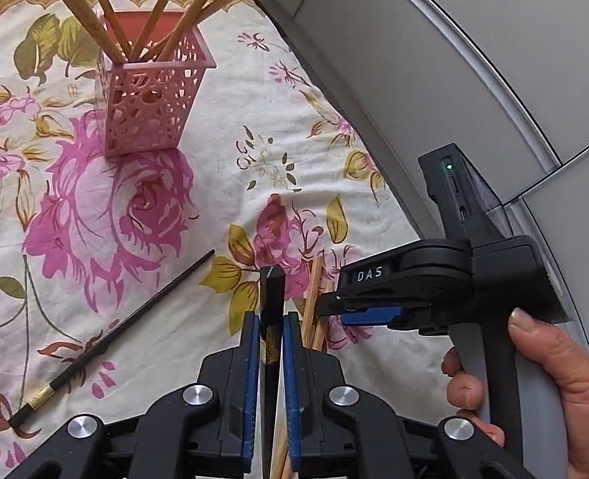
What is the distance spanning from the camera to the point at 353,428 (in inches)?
2.67

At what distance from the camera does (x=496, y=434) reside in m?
0.136

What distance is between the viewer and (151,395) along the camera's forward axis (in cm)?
21.6

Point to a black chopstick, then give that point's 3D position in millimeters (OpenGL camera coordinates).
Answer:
(271, 297), at (-8, -20, -128)

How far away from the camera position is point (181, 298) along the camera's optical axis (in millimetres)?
256

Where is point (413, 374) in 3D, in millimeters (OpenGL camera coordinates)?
(111, -125, -315)

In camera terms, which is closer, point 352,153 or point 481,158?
point 352,153

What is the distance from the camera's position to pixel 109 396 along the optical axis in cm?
20.3

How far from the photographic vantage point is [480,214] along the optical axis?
176mm

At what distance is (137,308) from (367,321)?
172 mm

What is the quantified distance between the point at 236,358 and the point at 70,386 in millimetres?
173

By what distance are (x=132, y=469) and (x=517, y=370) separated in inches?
6.62

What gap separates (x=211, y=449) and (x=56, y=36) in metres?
0.418

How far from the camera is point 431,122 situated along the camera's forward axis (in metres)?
0.736

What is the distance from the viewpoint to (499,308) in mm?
157

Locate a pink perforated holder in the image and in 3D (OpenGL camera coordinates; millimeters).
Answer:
(154,102), at (-102, 101, -245)

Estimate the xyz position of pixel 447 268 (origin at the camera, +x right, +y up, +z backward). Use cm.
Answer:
(7.2, -1.4, -16.3)

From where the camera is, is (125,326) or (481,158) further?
(481,158)

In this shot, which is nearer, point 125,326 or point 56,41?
point 125,326
